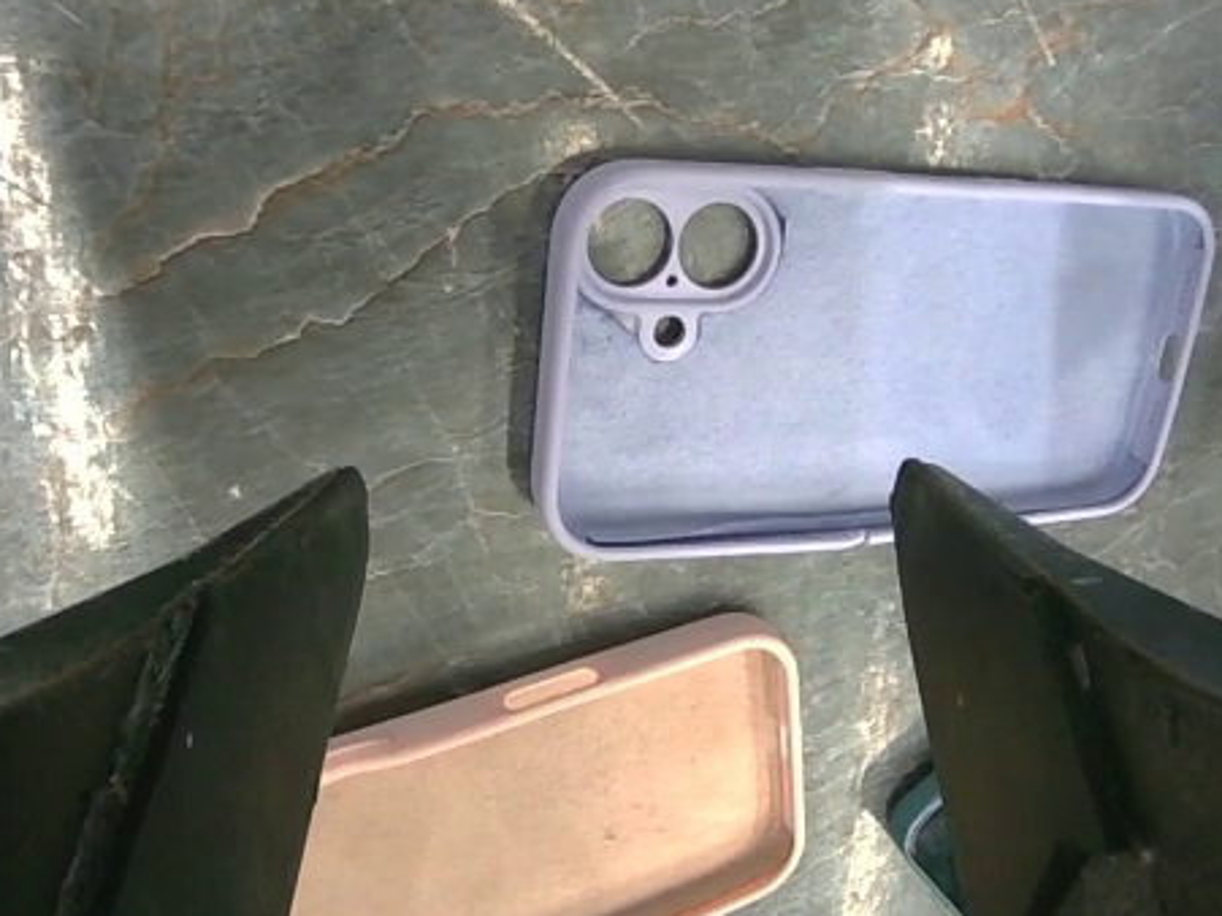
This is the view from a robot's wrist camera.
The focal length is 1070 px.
gripper opening for the purple case at (984, 329): 8.1 cm.
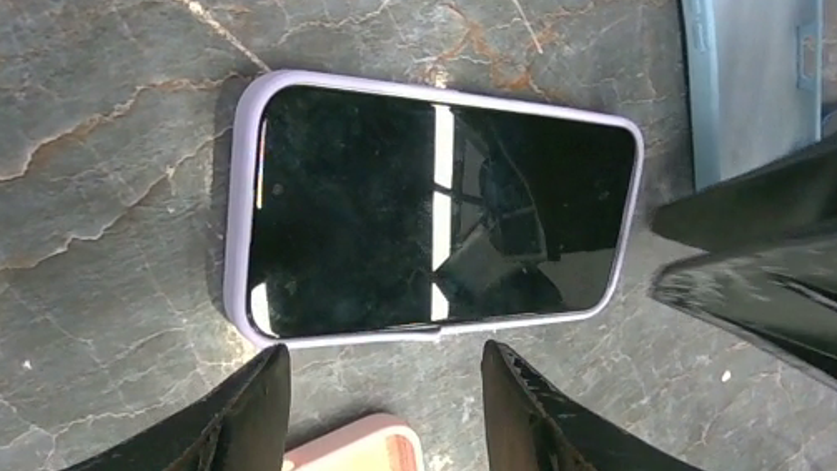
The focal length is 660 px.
gripper opening for the phone at (400, 212): 7.6 cm.
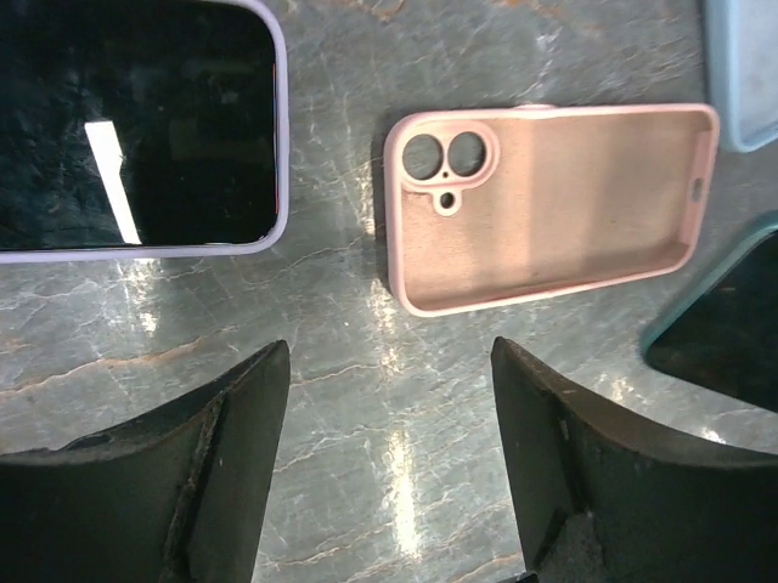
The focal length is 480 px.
gripper opening for the soft pink silicone phone case at (587, 197): 8.1 cm.
